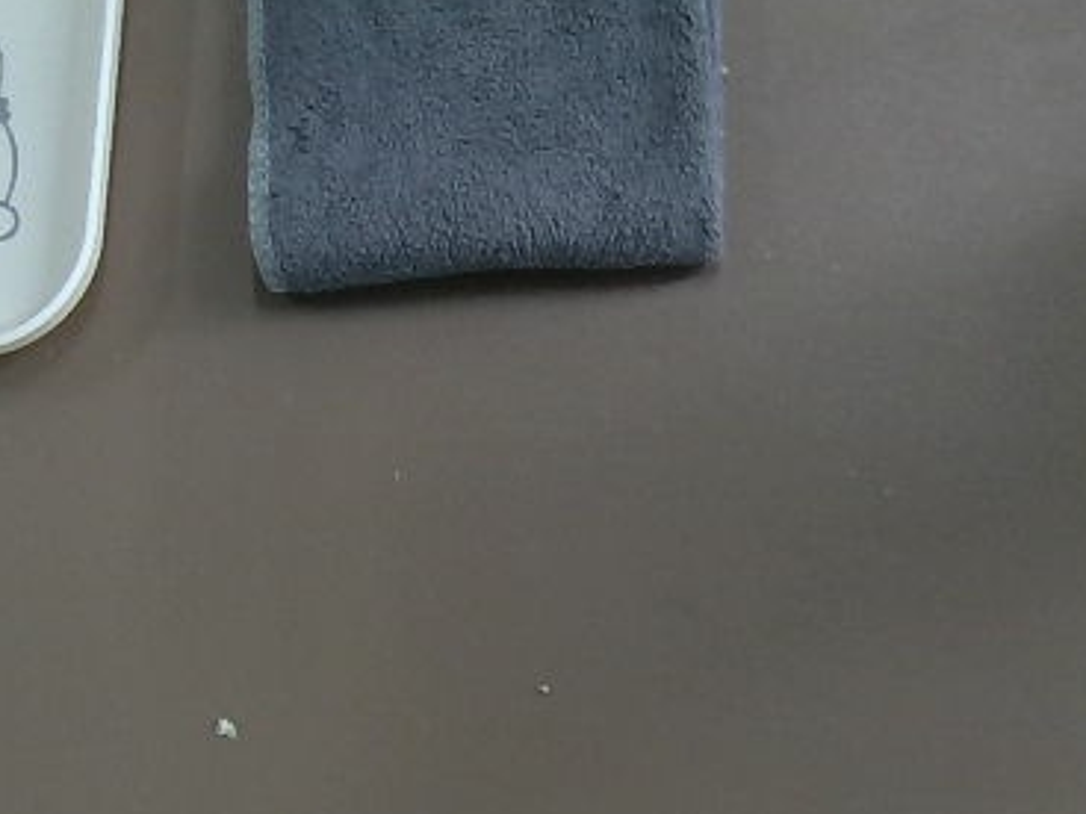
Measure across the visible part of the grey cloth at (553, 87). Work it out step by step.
Real size ≈ 12.3 cm
Edge pixels: (254, 91), (718, 85)
Apparent size = √((718 - 254)² + (91 - 85)²) = 464 px
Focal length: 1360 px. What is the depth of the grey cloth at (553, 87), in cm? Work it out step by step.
Distance = focal length · real size / apparent size = 1360 · 12.3 / 464 = 36.1 cm
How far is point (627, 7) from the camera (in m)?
0.35
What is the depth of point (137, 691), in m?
0.36
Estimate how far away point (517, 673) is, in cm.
34.5
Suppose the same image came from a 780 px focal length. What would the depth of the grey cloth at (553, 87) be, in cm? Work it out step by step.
Distance = focal length · real size / apparent size = 780 · 12.3 / 464 = 20.7 cm
